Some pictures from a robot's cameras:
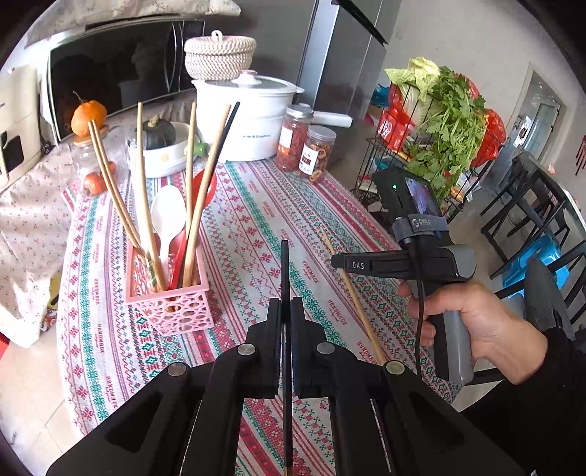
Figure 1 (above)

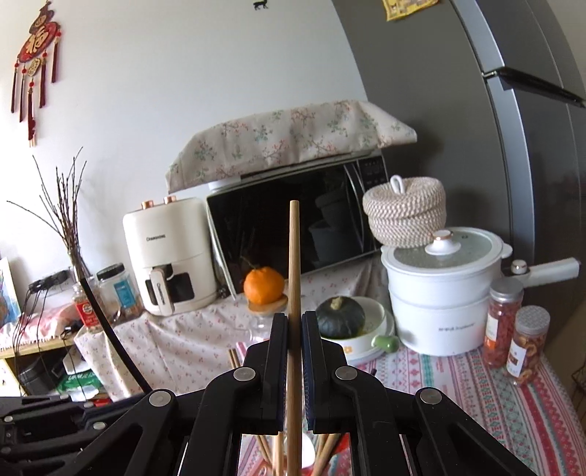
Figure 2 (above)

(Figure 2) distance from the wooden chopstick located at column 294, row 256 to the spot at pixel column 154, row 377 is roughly 74.6 cm
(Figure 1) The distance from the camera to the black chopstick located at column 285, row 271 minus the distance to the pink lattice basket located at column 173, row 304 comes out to -4.2 cm.
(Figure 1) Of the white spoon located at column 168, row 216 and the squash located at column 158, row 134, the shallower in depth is the white spoon.
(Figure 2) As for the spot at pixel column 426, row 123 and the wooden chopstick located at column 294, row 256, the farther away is the spot at pixel column 426, row 123.
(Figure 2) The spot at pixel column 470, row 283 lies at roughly 34.7 cm from the camera.
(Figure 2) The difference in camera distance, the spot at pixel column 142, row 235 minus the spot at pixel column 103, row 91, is -10.8 cm.
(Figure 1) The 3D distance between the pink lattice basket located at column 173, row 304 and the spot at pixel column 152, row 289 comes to 4.4 cm.
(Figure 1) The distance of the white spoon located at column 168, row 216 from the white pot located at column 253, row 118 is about 31.2 cm.
